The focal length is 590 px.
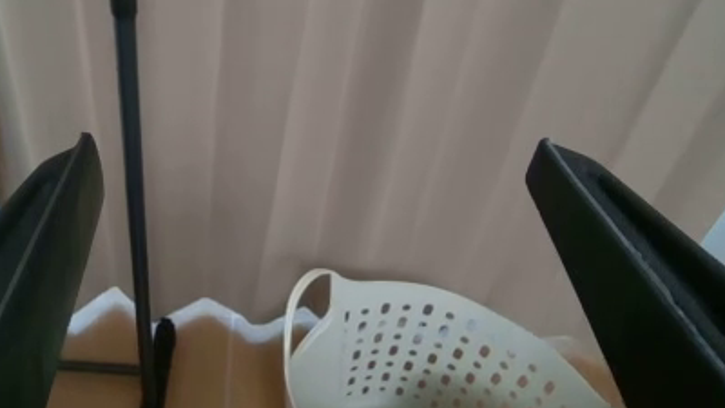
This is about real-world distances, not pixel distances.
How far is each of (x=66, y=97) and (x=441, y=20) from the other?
592mm

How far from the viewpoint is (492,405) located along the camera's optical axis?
1025 mm

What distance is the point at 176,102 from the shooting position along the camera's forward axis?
0.892 meters

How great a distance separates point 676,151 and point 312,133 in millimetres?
626

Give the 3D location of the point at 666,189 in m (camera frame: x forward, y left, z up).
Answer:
(1.137, -0.538, 0.027)

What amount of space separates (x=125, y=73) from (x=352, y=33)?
37.3 cm

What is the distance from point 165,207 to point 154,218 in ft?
0.097

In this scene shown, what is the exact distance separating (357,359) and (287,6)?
59.8cm

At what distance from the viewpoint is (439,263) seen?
1203mm

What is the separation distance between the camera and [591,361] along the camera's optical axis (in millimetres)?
1399

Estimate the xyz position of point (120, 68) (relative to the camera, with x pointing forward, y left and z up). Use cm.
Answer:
(59.5, 25.9, 14.6)

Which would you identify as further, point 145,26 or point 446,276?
point 446,276

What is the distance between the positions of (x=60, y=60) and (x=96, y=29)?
0.273 feet

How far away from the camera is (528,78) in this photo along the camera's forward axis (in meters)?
0.941

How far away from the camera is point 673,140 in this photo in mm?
1065

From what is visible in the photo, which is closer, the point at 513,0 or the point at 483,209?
the point at 513,0

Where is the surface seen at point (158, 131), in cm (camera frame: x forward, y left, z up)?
(90.8, 32.8, 11.7)

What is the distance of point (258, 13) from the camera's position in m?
0.828

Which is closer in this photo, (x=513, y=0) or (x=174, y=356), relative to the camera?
(x=513, y=0)

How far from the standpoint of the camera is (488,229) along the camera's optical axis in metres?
1.151

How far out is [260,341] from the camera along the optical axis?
1.232m
